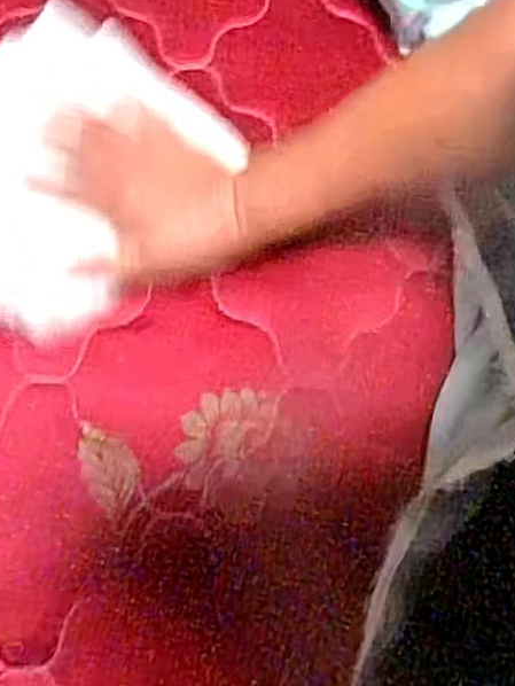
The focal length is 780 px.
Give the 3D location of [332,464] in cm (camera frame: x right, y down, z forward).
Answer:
(4.5, 7.1, 46.6)

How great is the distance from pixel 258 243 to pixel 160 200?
6.9 centimetres

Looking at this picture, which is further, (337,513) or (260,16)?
(260,16)

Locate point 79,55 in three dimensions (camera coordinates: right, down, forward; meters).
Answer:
(-0.120, -0.195, 0.520)

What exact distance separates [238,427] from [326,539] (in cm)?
8.4

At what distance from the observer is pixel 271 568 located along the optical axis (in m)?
0.465

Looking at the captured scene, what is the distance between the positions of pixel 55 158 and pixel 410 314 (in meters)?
0.247

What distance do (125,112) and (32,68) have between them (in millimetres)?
71

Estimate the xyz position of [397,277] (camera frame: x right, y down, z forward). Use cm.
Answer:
(9.0, -4.3, 49.4)

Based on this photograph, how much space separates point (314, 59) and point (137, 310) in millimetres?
226

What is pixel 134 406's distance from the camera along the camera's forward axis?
1.531 ft

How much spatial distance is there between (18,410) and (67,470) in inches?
1.76

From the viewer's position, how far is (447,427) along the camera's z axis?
450 millimetres

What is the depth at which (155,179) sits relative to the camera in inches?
19.38

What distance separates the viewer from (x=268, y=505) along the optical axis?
0.466 m

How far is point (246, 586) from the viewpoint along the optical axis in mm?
464

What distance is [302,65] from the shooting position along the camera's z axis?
1.776 ft

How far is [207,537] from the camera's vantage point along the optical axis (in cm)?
46.5

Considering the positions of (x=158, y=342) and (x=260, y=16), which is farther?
(x=260, y=16)

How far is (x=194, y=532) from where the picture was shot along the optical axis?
1.523 feet
